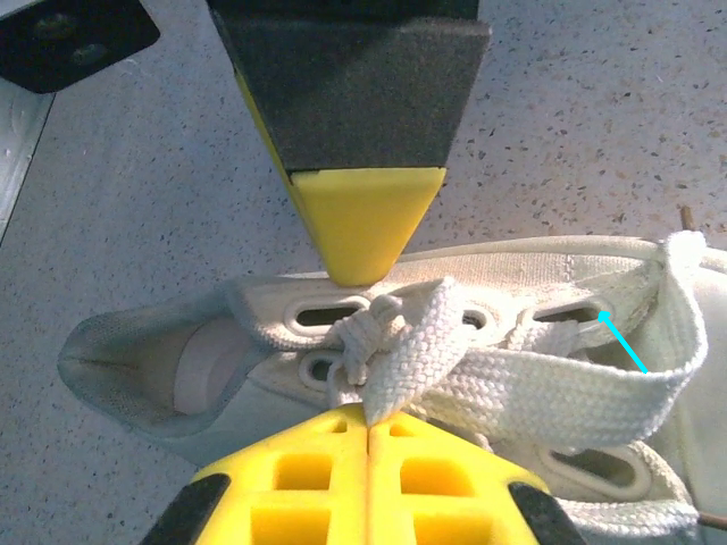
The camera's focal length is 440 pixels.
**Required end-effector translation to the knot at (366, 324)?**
Left: 0.1 cm / up: 1.1 cm / forward: 2.5 cm.

